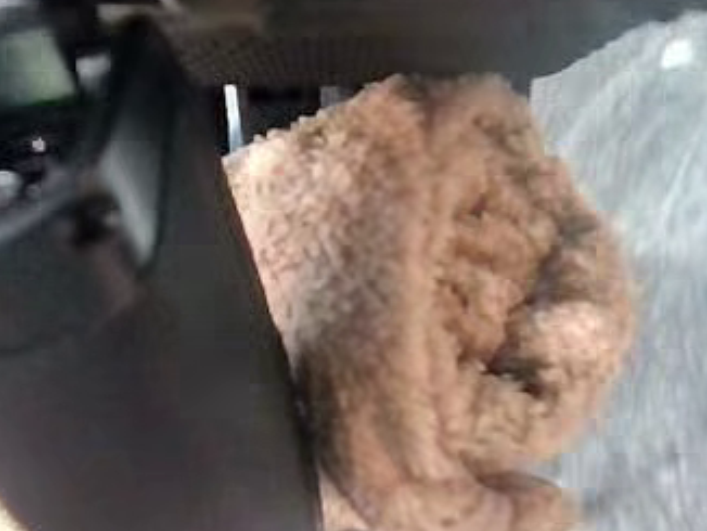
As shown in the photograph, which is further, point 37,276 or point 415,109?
point 415,109

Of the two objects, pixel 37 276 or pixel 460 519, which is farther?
pixel 460 519

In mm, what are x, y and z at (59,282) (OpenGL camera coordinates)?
(-27, -1, -58)

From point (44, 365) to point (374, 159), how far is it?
42 millimetres

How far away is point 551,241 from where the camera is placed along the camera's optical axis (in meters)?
0.083

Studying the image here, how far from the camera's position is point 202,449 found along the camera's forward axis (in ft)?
0.250

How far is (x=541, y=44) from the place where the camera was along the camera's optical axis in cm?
7.6

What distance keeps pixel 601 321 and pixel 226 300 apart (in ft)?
0.150

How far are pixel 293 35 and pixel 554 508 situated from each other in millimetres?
69

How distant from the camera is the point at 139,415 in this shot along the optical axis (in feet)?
0.229

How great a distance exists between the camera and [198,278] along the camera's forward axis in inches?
2.69

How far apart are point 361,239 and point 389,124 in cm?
1.4

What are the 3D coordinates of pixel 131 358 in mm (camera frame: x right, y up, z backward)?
(-23, -9, -66)

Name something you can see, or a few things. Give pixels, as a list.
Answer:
- brown cloth [445, 324]

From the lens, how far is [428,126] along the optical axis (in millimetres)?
77

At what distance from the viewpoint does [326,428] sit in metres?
0.082

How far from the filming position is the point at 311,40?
0.071 m
